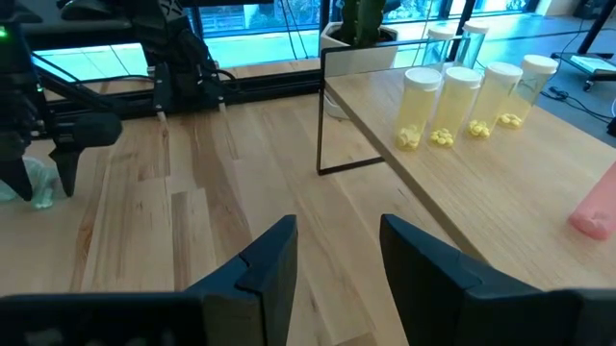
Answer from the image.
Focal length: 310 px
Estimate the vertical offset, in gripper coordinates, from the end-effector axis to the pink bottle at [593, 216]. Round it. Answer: 4 cm down
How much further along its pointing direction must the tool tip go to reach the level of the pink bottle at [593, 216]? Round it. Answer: 8 cm
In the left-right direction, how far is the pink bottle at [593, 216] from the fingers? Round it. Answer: 16 cm to the right
